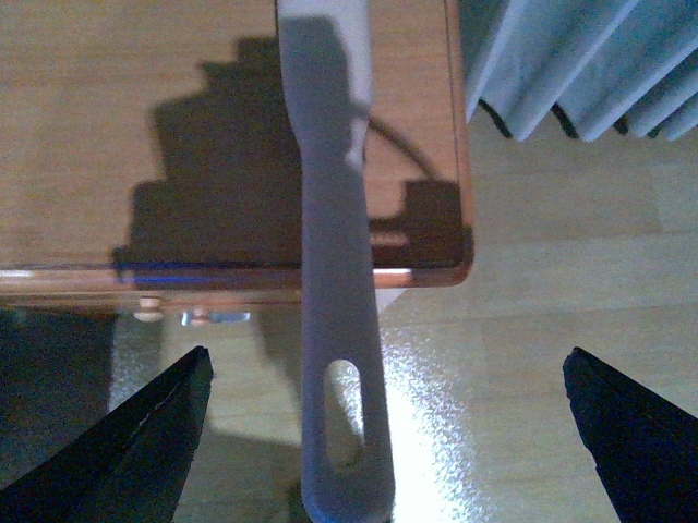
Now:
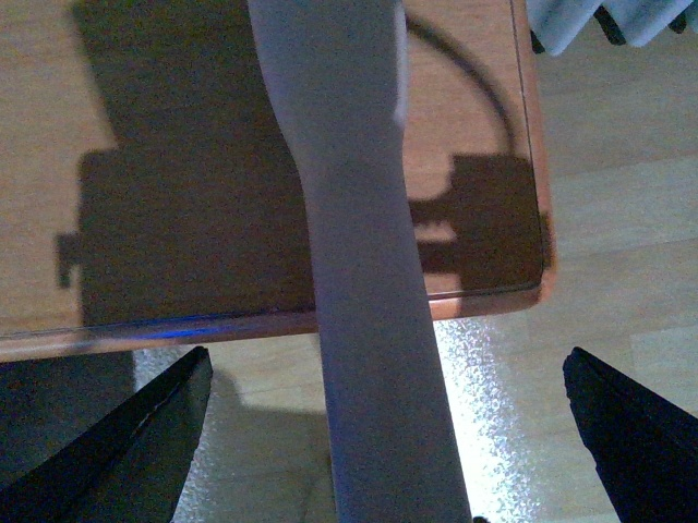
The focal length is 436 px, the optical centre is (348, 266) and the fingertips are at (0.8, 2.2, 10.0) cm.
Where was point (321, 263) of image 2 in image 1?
[308, 210]
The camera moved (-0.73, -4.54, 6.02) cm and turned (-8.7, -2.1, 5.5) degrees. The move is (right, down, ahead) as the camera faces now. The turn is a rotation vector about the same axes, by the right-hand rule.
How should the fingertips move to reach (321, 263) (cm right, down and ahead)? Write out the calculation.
Match in image 1: (308, 210)
Lens distortion: small
Without the rotation = (308, 210) rotated by (8.7, 2.1, -5.5) degrees = (315, 145)
Shift in y = 145 - 263 = -118 px
Pixels from centre = 145 - 266 = -121 px
Depth = (focal length · move down - pixels from centre · move ahead) / shift = (436 · (-4.54) - (-121) · 6.02) / (-118) = (-1979.44 - (-728.42)) / (-118) = -1251.02 / (-118) = 10.6 cm
Right of the camera = (x - centre x) · depth / focal length = (321 - 348) · 10.6 / 436 = -0.7 cm
Down from the camera = (y - centre y) · depth / focal length = (263 - 266) · 10.6 / 436 = -0.1 cm
From the fingertips = (right, down, depth) - fingertips = (-0.7, -0.1, 10.6) - (0.8, 2.2, 10.0) = (-1.5, -2.3, 0.6) cm
Would closing now pinch that exact spot? no
